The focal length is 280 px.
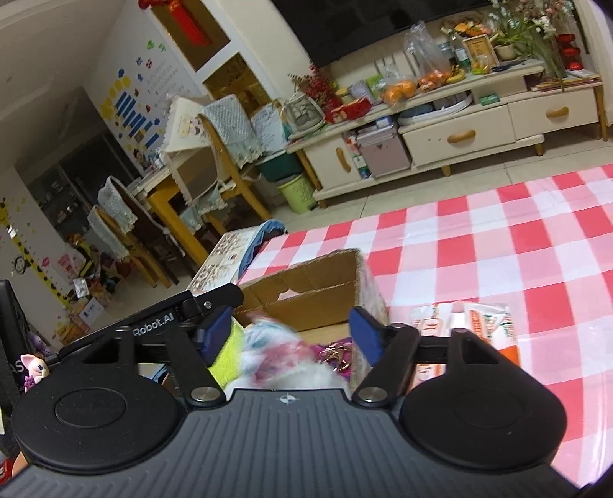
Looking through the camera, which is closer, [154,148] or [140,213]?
[140,213]

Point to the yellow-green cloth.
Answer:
[229, 353]

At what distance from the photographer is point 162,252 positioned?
72.75 inches

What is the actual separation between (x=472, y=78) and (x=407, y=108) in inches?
13.07

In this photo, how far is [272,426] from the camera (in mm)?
48

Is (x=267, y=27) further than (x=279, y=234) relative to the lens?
Yes

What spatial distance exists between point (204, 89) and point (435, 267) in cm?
184.8

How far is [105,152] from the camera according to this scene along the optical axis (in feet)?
10.951

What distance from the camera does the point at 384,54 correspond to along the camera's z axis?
44.47 inches

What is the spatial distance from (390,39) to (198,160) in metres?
1.173

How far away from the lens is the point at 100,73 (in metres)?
1.805

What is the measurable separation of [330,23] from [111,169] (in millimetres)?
3318

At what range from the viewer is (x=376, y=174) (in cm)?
126.3

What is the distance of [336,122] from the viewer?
123.5cm

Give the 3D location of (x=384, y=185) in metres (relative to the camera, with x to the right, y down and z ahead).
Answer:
(0.476, -0.282, 1.377)

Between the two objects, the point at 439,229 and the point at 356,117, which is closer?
the point at 439,229

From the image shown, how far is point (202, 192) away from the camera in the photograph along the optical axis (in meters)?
1.543

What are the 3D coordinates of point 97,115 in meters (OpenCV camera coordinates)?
(-2.074, -1.341, 2.305)
